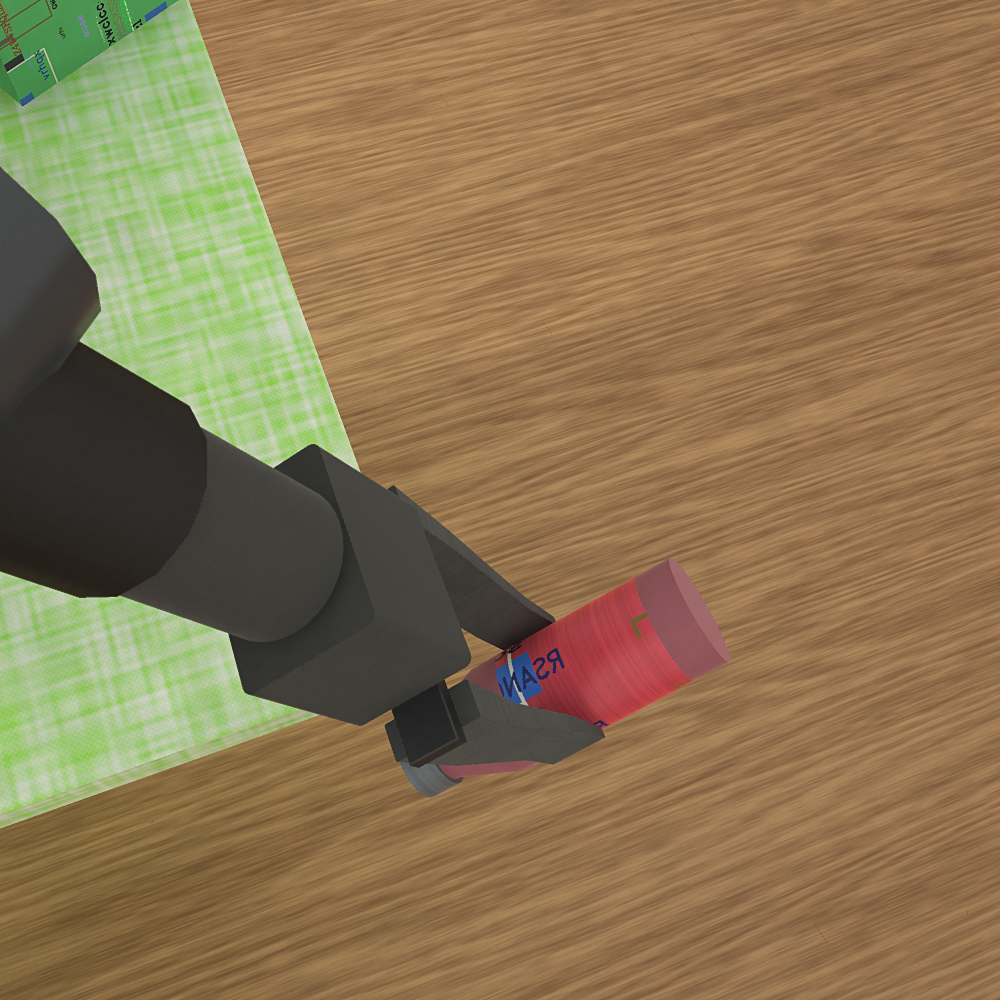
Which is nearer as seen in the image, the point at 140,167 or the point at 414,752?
the point at 414,752

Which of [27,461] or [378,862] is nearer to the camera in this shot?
[27,461]

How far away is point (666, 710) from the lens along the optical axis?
4.166 feet

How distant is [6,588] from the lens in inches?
21.59

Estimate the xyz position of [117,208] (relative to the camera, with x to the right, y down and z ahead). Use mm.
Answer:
(-214, -163, 637)

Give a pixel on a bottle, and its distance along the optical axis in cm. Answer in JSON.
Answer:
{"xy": [600, 661], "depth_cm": 42.1}

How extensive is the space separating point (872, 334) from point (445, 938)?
914mm

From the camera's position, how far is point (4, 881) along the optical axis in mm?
1157

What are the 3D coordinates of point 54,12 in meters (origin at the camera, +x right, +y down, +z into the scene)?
(-0.248, -0.271, 0.632)

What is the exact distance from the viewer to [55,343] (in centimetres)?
19.7

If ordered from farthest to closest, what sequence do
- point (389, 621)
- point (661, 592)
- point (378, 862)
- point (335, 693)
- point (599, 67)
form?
point (599, 67), point (378, 862), point (661, 592), point (335, 693), point (389, 621)

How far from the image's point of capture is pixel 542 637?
43.9 cm

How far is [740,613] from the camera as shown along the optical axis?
4.331 feet

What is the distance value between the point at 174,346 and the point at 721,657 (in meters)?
0.35

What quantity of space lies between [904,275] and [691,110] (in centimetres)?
37.9

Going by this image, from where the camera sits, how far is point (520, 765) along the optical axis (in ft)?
1.45

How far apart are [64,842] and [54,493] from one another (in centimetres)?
109.5

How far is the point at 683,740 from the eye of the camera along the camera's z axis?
1.26 metres
